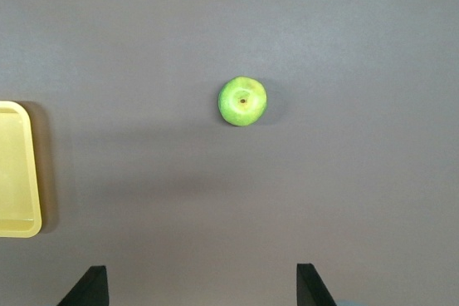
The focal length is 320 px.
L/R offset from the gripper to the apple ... Right by 4.4 cm
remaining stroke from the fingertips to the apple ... 35.9 cm
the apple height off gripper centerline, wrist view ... Up by 10.3 cm
